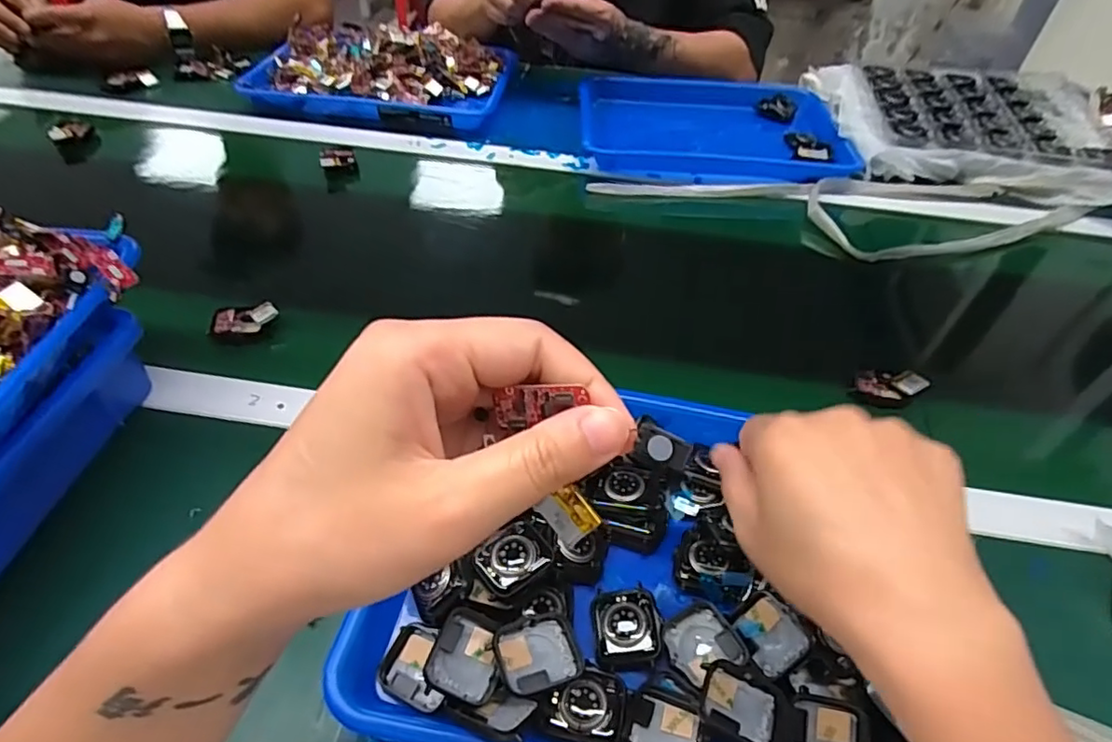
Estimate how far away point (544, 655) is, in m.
0.297
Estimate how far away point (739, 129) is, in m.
0.747
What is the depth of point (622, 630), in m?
0.322
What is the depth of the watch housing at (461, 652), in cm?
29.9
